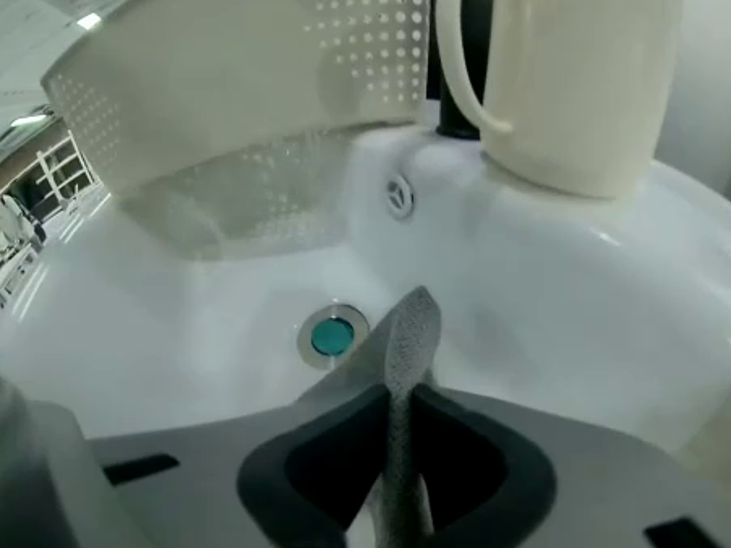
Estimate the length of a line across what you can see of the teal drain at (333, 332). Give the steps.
Physical span ≈ 3.4 cm
Edges: (333, 316), (333, 357)
Span in pixels = 357 − 316 = 41 px
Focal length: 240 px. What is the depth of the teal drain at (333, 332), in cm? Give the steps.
Distance from the camera = focal length × physical span ÷ span in pixels = 240 × 3.4 ÷ 41 = 19.9 cm
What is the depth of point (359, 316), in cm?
20.2
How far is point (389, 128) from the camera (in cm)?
17.9
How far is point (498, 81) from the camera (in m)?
0.10
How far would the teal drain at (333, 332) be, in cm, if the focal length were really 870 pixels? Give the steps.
Distance from the camera = focal length × physical span ÷ span in pixels = 870 × 3.4 ÷ 41 = 72.1 cm
